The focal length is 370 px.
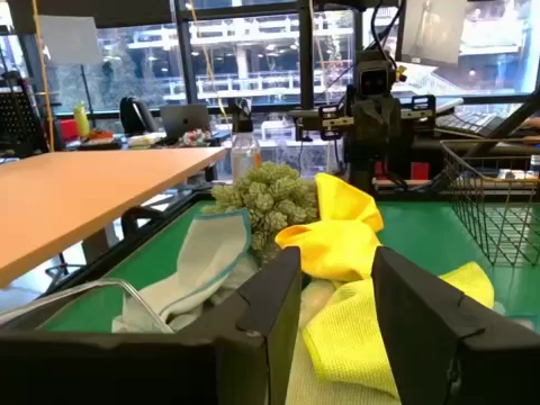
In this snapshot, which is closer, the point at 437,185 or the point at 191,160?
the point at 437,185

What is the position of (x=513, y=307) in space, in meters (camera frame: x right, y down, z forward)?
(0.268, 0.116, 0.376)

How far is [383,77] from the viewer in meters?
0.56

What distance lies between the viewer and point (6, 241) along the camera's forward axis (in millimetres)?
618

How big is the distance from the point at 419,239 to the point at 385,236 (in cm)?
5.2

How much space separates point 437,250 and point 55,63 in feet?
12.93

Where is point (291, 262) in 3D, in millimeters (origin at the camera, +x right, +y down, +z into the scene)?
(6, 16, 94)

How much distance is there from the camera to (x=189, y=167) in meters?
1.11

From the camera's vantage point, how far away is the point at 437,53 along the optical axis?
113.9 centimetres

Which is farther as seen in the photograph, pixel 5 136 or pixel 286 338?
pixel 5 136

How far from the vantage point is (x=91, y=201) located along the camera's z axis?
0.81m

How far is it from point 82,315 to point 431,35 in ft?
3.87

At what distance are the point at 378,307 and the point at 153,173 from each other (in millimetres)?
1001

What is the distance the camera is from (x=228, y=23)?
3.42 meters

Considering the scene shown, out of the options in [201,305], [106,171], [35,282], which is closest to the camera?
[201,305]

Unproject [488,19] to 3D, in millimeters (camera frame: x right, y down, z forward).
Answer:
(1809, -1514, 2859)

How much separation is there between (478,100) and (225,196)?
10.947 feet

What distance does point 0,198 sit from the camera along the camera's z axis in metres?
0.88

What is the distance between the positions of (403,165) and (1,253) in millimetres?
942

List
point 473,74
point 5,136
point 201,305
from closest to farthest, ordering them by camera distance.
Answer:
point 201,305 < point 5,136 < point 473,74

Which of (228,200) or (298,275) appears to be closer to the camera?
(298,275)

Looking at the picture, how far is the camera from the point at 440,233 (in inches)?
22.47

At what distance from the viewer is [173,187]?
1.04 meters
